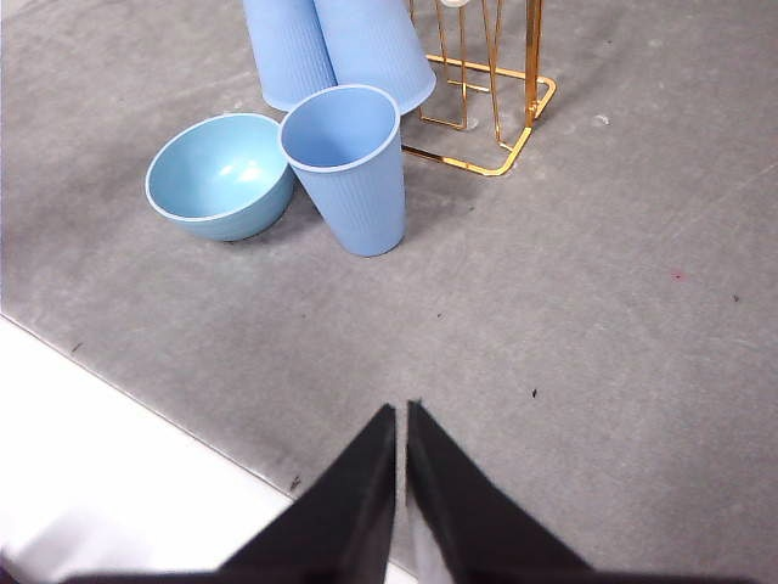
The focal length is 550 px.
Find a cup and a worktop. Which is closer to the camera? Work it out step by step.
Cup: pixel (345, 169), depth ≈ 33.6 cm
Worktop: pixel (608, 315), depth ≈ 37.1 cm
Depths: 33.6 < 37.1
Closer: cup
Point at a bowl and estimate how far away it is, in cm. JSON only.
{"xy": [219, 177], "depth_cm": 48.8}
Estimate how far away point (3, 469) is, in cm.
38.5
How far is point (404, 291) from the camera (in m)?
0.410
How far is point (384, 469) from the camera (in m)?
0.095
